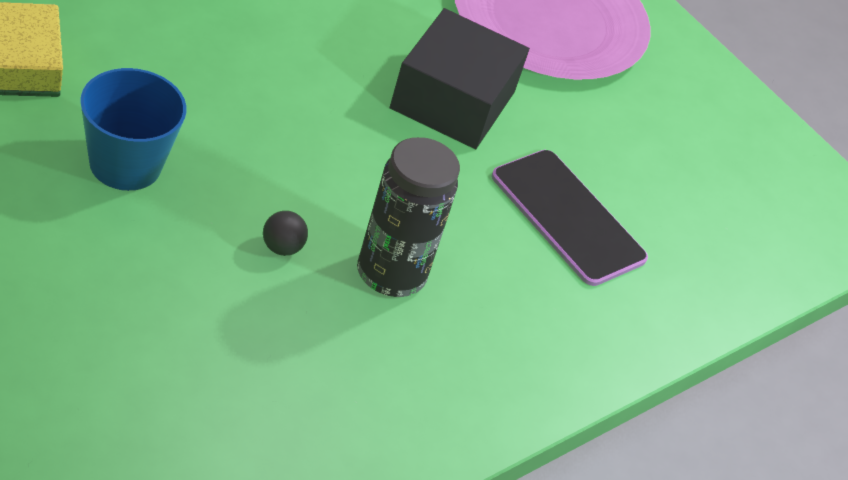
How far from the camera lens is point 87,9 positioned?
176.7 centimetres

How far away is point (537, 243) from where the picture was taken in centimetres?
168.5

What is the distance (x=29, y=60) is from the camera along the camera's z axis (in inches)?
64.96

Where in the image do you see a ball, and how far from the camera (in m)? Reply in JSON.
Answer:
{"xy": [285, 233], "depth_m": 1.578}

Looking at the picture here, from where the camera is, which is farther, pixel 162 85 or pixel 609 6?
pixel 609 6

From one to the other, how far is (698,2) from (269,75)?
142.2 centimetres

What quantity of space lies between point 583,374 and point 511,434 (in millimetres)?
101

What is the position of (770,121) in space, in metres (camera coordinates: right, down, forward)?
(0.357, -0.122, 1.877)

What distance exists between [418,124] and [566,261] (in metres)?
0.208

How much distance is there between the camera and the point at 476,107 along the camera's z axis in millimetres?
1717

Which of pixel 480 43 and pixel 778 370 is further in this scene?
pixel 778 370

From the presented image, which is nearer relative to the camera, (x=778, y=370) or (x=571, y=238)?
(x=571, y=238)

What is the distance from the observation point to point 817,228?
1.782m

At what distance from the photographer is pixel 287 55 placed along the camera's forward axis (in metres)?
1.785

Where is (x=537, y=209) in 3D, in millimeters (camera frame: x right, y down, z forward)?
(106, -29, 1703)

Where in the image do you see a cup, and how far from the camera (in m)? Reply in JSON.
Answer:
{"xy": [133, 117], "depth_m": 1.642}

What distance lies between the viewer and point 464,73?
1.729m

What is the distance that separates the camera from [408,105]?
68.95 inches

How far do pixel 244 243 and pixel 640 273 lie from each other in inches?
14.53
